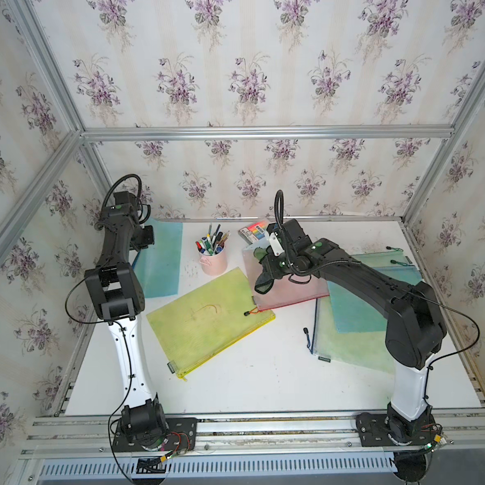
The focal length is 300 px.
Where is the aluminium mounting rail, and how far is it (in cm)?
(74, 436), 75.8 cm
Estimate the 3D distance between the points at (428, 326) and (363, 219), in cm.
81.7
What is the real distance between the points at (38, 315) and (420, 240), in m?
1.335
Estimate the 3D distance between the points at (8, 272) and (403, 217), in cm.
134.7
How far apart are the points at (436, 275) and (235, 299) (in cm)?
75.4
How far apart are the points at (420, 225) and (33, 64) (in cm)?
137.0
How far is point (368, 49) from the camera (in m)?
0.825
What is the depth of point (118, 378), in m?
0.654
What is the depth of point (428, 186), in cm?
112.4
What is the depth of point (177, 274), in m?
1.062
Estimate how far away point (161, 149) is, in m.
1.044
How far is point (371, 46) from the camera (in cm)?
82.0
